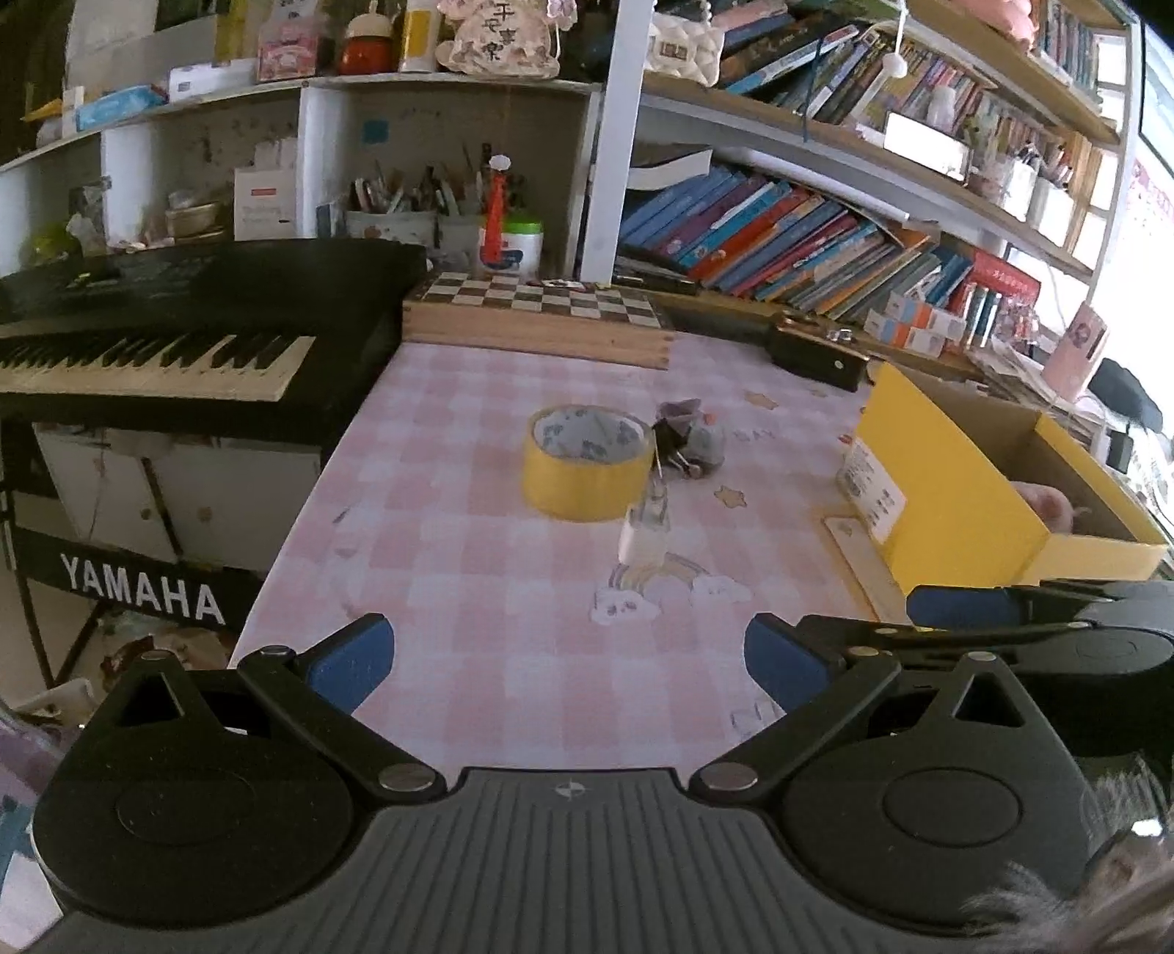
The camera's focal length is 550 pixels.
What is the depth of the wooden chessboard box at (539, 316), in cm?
57.7
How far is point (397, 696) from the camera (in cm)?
23.6
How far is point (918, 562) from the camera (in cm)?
32.4
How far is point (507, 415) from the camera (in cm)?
45.7
